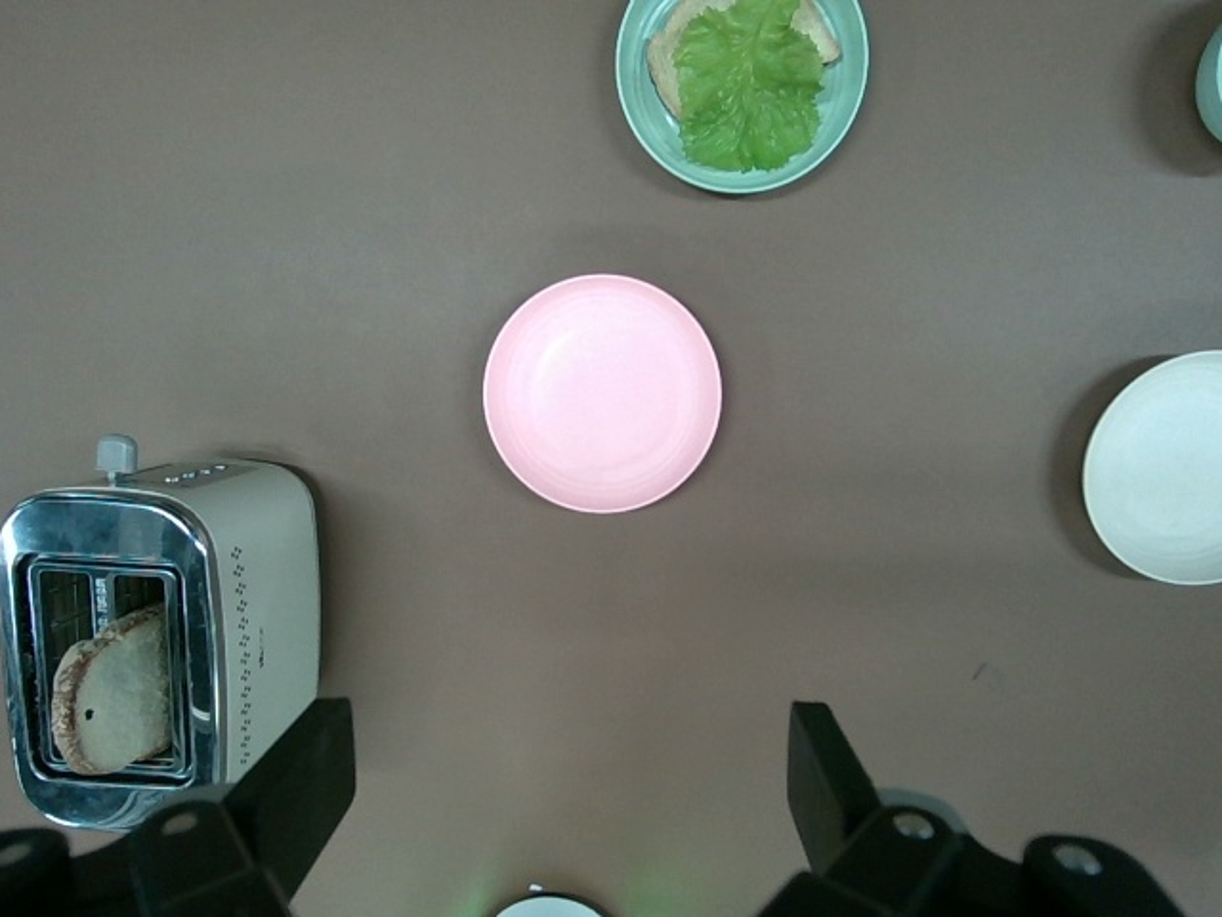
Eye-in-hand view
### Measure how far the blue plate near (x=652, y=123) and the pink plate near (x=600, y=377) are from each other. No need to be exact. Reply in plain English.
The vector from the blue plate near (x=652, y=123) to the pink plate near (x=600, y=377) has a length of 0.21 m.

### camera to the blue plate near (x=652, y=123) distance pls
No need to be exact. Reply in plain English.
The depth at the blue plate near (x=652, y=123) is 0.60 m.

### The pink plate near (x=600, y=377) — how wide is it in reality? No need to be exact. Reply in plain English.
Side to side, the width of the pink plate near (x=600, y=377) is about 0.20 m.

